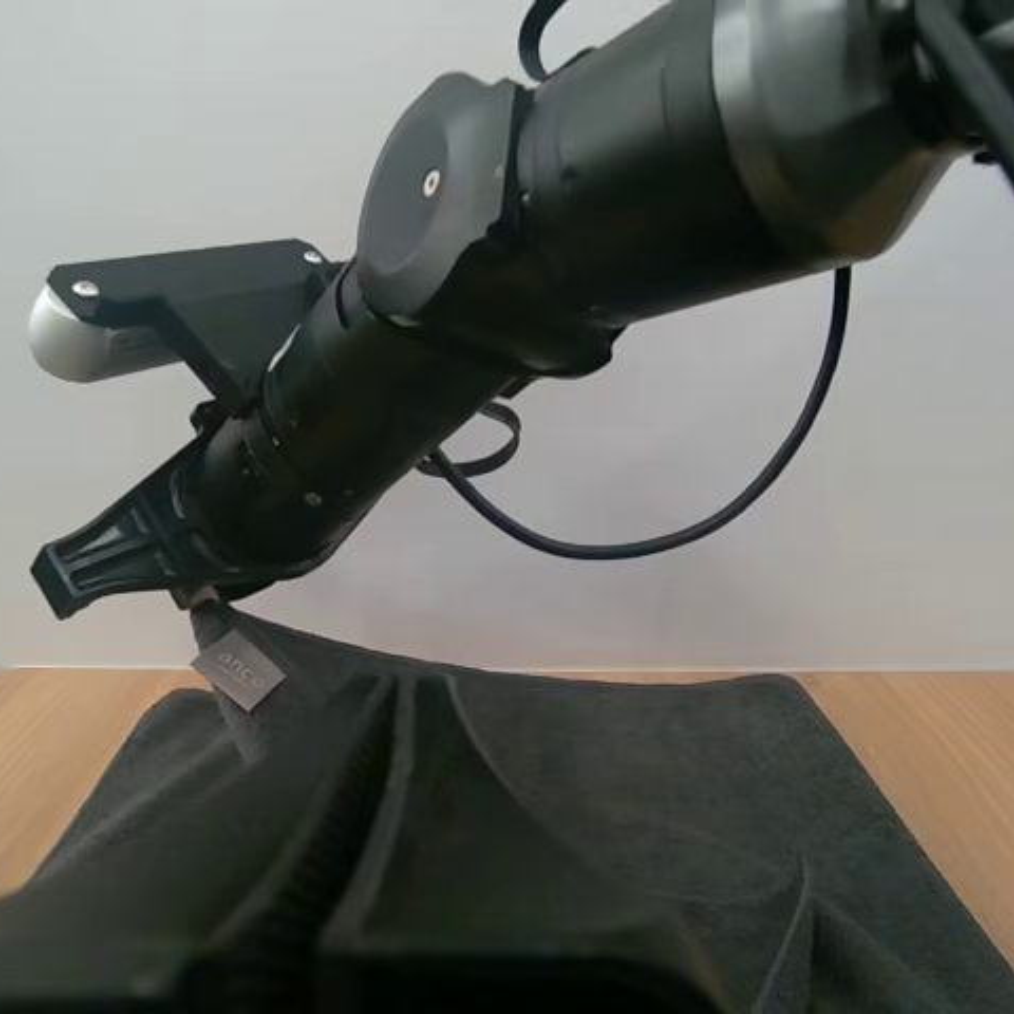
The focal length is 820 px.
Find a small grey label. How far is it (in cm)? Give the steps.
Position in the image: (233, 664)
Endpoints: (212, 644), (264, 693)
Apparent span = √((264 - 212)² + (693 - 644)²) = 71 px
Actual span ≈ 2.9 cm
Distance = focal length · actual span / apparent span = 820 · 2.9 / 71 = 33.5 cm
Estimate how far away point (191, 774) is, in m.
0.425
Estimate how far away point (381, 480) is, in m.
0.256
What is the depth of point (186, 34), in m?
0.388
